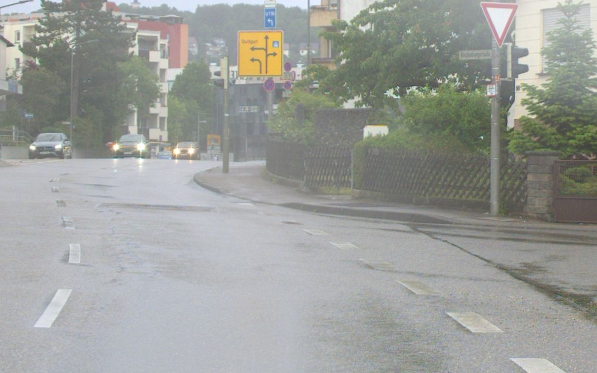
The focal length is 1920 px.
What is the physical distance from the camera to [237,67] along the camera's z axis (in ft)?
205

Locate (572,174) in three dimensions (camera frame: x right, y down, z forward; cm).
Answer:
(444, -20, 3088)

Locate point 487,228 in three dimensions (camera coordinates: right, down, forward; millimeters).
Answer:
(2789, 619, 28185)

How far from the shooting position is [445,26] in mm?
41859

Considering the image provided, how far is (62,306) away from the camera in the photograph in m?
15.1

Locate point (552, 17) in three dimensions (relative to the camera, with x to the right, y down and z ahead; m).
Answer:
(5.07, -3.35, 38.08)

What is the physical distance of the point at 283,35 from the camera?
62418 millimetres

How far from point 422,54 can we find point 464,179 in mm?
8987

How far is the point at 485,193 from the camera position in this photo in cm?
3257

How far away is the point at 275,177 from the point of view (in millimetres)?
45072

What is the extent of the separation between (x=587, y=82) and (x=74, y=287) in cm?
1670

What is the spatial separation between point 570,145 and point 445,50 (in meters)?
10.9

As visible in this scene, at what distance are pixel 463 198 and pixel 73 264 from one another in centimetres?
1447

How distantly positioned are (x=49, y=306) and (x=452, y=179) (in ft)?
61.3

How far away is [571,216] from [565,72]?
742cm

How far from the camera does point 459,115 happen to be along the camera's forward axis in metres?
36.3

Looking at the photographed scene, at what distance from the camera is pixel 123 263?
1962 cm

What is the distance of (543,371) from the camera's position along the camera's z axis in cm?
1205
